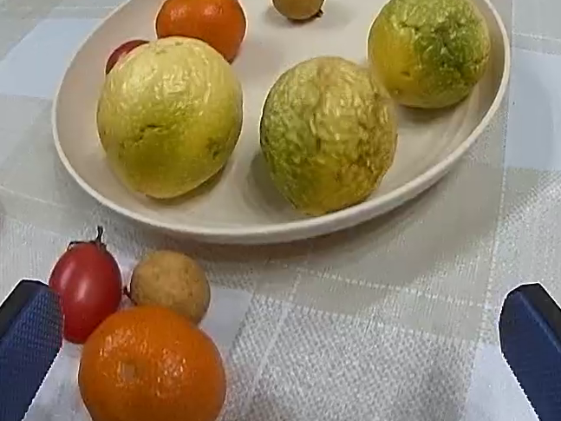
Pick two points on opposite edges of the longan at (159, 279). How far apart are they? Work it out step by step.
Real span ≈ 2.7 cm
Opposite edges: (131, 271), (210, 295)
Apparent span = √((210 - 131)² + (295 - 271)²) = 83 px
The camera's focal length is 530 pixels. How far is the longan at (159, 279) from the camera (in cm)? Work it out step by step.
Depth = focal length · real span / apparent span = 530 · 2.7 / 83 = 17.2 cm
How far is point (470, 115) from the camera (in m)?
0.21
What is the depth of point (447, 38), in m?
0.19
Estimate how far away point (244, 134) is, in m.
0.23
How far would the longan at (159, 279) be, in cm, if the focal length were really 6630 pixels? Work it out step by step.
Depth = focal length · real span / apparent span = 6630 · 2.7 / 83 = 215.7 cm
